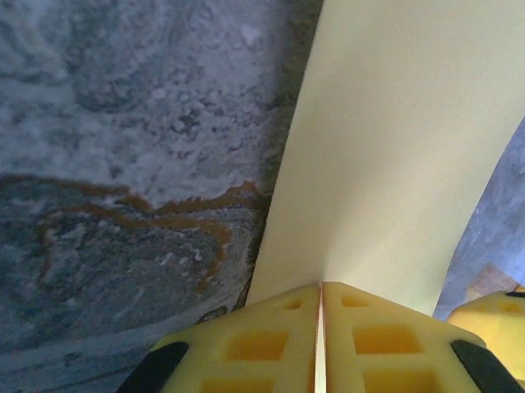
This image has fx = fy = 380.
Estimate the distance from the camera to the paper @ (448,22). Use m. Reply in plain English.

About 0.07 m.

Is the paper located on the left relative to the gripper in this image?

no

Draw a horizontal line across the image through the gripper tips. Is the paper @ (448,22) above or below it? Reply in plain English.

The paper @ (448,22) appears above the gripper tips in the image.

